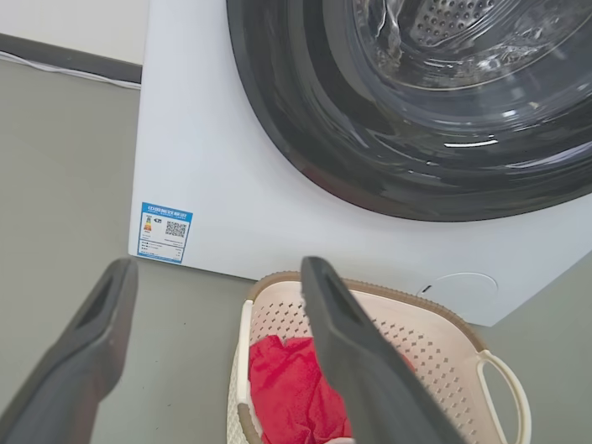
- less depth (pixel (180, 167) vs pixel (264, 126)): pixel (264, 126)
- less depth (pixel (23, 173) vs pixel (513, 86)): pixel (513, 86)
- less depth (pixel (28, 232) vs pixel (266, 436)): pixel (266, 436)
